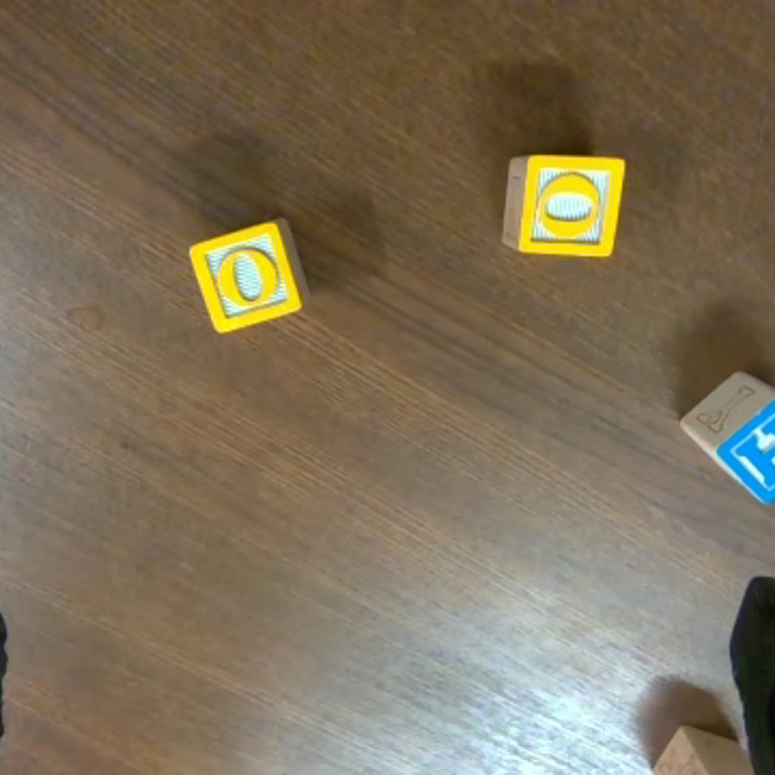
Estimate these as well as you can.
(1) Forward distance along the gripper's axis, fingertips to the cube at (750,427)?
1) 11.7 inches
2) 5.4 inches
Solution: 2
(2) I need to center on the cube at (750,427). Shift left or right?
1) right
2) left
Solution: 1
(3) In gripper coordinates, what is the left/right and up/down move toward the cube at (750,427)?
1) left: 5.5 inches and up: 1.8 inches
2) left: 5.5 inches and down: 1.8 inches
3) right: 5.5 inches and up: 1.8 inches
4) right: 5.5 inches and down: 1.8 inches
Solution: 4
